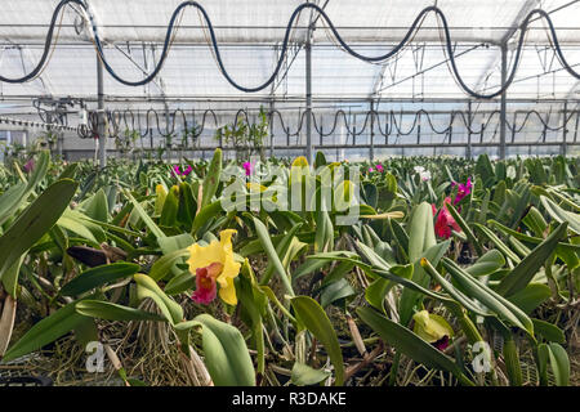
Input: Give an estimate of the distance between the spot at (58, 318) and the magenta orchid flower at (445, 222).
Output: From the spot at (58, 318) to the magenta orchid flower at (445, 222) it is 1.39 metres.
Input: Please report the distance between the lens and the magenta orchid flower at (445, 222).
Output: The magenta orchid flower at (445, 222) appears at a camera distance of 2.64 metres.
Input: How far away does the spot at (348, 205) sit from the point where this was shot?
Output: The depth at the spot at (348, 205) is 2.61 metres.
